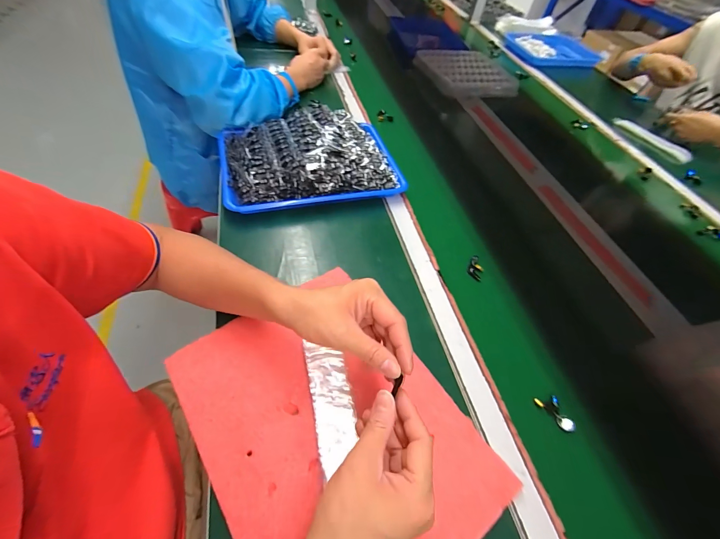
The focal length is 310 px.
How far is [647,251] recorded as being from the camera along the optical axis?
1257 millimetres

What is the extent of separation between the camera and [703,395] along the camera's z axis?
1.296ft

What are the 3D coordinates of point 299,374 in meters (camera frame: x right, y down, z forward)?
(-0.075, 0.130, 0.386)

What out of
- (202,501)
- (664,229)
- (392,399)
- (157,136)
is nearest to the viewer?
(392,399)

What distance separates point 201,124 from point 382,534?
0.740 metres

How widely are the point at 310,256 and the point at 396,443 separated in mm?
307

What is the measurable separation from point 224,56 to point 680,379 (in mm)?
882

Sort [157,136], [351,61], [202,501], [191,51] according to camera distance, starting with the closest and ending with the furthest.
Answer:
1. [202,501]
2. [191,51]
3. [157,136]
4. [351,61]

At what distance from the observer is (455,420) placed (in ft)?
1.211

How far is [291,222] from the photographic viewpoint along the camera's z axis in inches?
22.37

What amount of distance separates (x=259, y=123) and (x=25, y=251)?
484mm

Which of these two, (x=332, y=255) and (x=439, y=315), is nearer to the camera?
(x=439, y=315)

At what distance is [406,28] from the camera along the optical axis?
1257 millimetres

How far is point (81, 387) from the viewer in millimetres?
288

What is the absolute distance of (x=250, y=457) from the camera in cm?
32.8

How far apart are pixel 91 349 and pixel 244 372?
0.488 ft

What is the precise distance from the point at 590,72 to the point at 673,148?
50.2 cm

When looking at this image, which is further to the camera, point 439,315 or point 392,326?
point 439,315

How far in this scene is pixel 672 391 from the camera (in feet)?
1.391

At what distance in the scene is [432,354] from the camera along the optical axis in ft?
1.426

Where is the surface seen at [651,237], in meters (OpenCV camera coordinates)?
(1.149, -0.128, 1.235)

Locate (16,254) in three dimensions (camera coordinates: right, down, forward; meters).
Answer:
(-0.254, -0.011, 0.232)
